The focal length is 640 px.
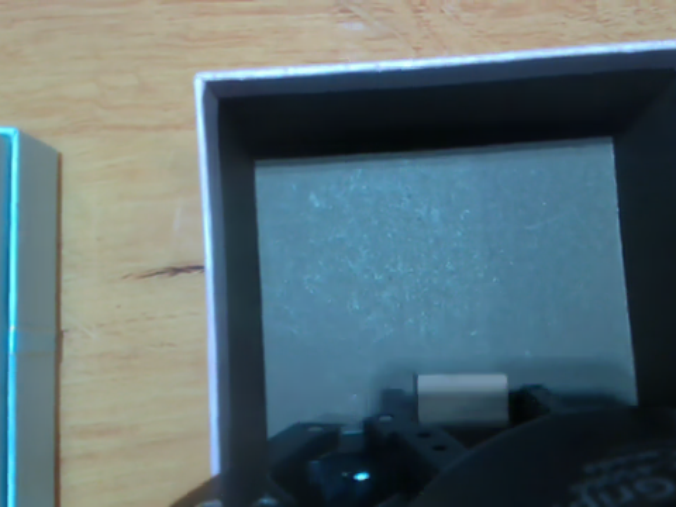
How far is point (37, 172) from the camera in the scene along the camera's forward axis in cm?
24.3

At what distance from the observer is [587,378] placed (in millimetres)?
240

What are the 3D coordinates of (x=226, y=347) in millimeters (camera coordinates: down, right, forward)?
(28, -33, 189)

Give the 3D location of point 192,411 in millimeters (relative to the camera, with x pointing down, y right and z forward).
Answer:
(63, -57, 253)

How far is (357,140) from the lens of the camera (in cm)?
24.1

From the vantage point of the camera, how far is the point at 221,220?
0.634 feet

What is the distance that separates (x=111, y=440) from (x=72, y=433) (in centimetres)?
1.6

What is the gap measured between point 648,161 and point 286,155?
0.131 m

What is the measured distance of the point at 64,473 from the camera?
0.252 m

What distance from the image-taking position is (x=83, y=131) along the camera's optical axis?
26.4 cm

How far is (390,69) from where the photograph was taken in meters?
0.182

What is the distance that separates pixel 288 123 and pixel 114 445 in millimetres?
143

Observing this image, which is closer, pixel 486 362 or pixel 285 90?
pixel 285 90

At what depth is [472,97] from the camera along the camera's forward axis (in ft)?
0.673

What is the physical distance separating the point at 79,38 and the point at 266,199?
10.4 cm

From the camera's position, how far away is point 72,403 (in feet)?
0.836

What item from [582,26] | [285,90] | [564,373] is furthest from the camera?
[582,26]

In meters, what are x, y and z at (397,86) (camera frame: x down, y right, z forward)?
(-0.051, 0.018, 0.193)

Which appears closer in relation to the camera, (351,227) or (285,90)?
(285,90)

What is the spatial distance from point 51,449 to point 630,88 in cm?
24.3

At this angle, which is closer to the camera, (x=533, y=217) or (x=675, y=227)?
(x=675, y=227)

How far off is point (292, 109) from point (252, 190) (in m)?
0.050

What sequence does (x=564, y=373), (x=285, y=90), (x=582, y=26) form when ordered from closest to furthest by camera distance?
(x=285, y=90) < (x=564, y=373) < (x=582, y=26)
